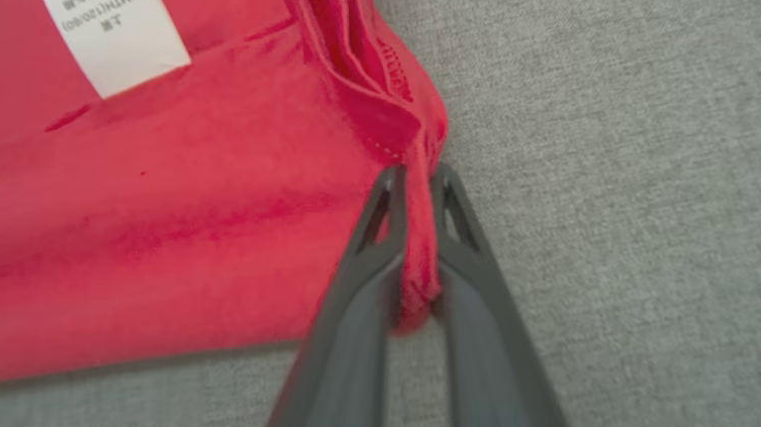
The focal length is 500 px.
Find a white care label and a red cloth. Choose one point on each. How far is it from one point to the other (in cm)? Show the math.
White care label: at (104, 3), depth ~ 12.2 cm
Red cloth: at (19, 228), depth ~ 12.1 cm
Difference in the image plane ~ 6.0 cm
Depth difference = 12.2 - 12.1 = 0.1 cm
Distance = sqrt(difference in the image plane**2 + depth difference**2) = sqrt(6.0**2 + 0.1**2) = 6.0 cm
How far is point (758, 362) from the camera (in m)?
0.093
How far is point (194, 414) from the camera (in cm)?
11.2
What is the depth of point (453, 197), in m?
0.092
